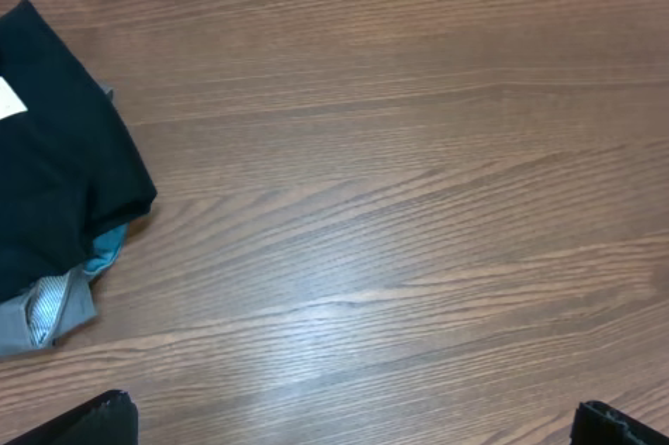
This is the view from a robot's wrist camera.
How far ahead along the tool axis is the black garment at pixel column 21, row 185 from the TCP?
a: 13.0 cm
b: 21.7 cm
b
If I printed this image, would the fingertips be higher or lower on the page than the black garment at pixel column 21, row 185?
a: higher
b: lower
b
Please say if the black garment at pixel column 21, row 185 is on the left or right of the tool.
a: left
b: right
a
